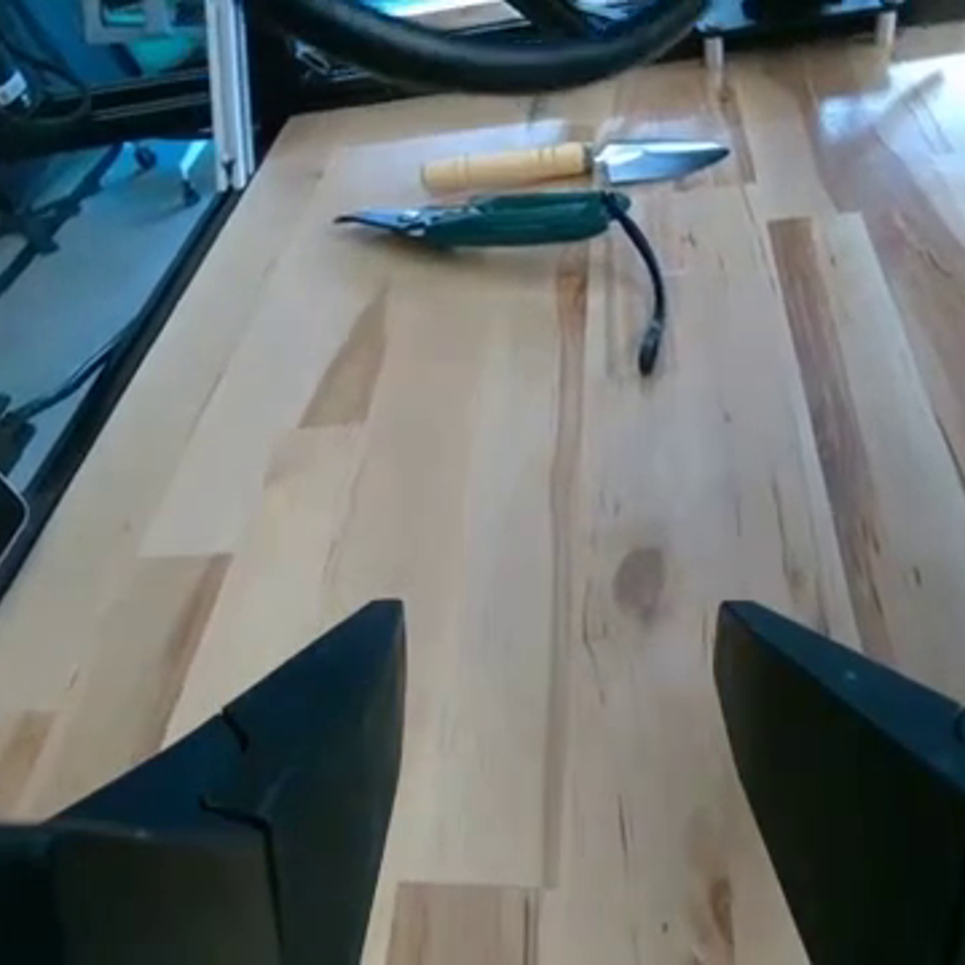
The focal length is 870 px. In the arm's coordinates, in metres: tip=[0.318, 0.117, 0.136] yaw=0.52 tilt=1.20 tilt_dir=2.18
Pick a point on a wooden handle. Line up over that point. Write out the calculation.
Wooden handle: pixel (510, 170)
Spot straight below the gripper: below the image
Error right in the image ≈ -0.029 m
Error up in the image ≈ 0.414 m
Image right, in the arm's axes = (cos(yaw), sin(yaw)) = (cos(0.52), sin(0.52)) = (0.868, 0.497)
Image up, in the arm's axes = (-sin(yaw), cos(yaw)) = (-0.497, 0.868)
Move = error right × image right + error up × image up = -0.029 × (0.868, 0.497) + 0.414 × (-0.497, 0.868) = (-0.231, 0.345) m
Goal = tip + move = (0.318, 0.117) + (-0.231, 0.345) = (0.087, 0.462) m
Length of the move = √((-0.231)² + 0.345²) = 0.415 m
Lined up before the move (within 0.02 m)? 0.415 ≥ 0.02, so no
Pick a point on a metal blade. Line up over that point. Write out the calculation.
Metal blade: pixel (633, 162)
Spot straight below the gripper: below the image
Error right in the image ≈ 0.039 m
Error up in the image ≈ 0.419 m
Image right, in the arm's axes = (cos(yaw), sin(yaw)) = (cos(0.52), sin(0.52)) = (0.868, 0.497)
Image up, in the arm's axes = (-sin(yaw), cos(yaw)) = (-0.497, 0.868)
Move = error right × image right + error up × image up = 0.039 × (0.868, 0.497) + 0.419 × (-0.497, 0.868) = (-0.174, 0.383) m
Goal = tip + move = (0.318, 0.117) + (-0.174, 0.383) = (0.144, 0.500) m
Length of the move = √((-0.174)² + 0.383²) = 0.421 m
Lined up before the move (within 0.02 m)? 0.421 ≥ 0.02, so no
